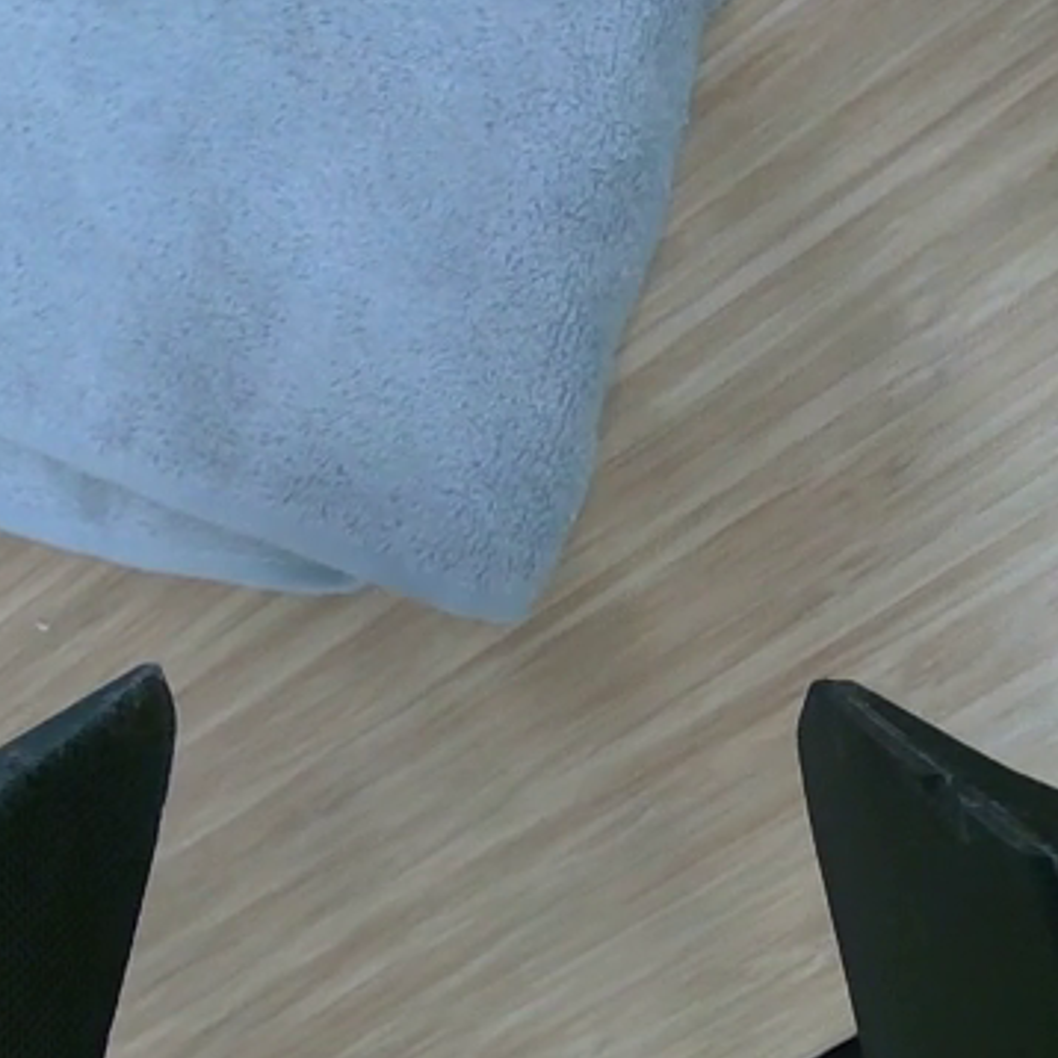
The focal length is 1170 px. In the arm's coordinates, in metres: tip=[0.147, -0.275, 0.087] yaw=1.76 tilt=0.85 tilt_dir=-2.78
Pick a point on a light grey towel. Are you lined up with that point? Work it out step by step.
Light grey towel: at (143, 208)
Going straight down, the gripper lands at: (577, 645)
Offset right in the picture ≈ -0.077 m
Offset up in the picture ≈ 0.081 m
Picture right, in the arm's axes = (cos(yaw), sin(yaw)) = (cos(1.76), sin(1.76)) = (-0.188, 0.982)
Picture up, in the arm's axes = (-sin(yaw), cos(yaw)) = (-0.982, -0.188)
Move = offset right * picture right + offset up * picture up = -0.077 * (-0.188, 0.982) + 0.081 * (-0.982, -0.188) = (-0.065, -0.091) m
New position = tip + move = (0.147, -0.275) + (-0.065, -0.091) = (0.082, -0.366) m
Distance to move = sqrt((-0.065)^2 + (-0.091)^2) = 0.112 m
Lined up (within 0.02 m)? 0.112 >= 0.02, so no
